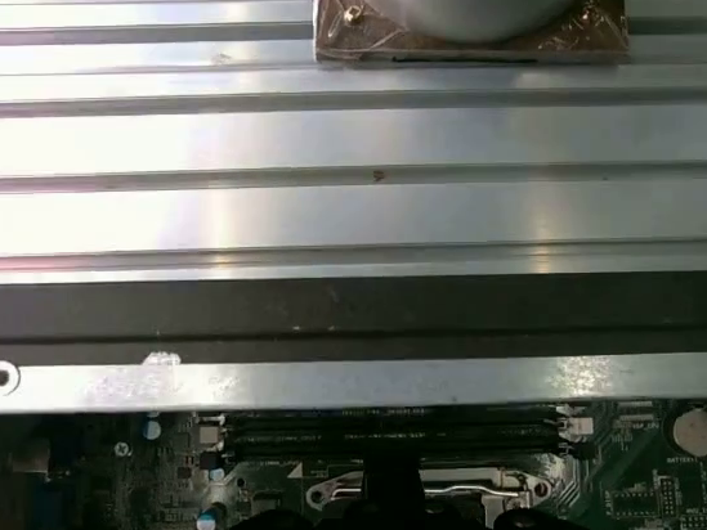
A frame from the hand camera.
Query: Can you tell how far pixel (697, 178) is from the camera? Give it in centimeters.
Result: About 25.7 centimeters from the camera.
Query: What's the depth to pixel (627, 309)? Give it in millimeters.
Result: Looks like 73 millimeters.
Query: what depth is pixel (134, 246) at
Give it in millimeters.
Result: That's 251 millimeters.
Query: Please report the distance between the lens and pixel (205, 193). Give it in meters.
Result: It's about 0.257 meters away.
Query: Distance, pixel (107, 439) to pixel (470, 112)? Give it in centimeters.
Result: I'd say 22.8 centimeters.
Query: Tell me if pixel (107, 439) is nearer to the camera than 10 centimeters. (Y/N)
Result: N
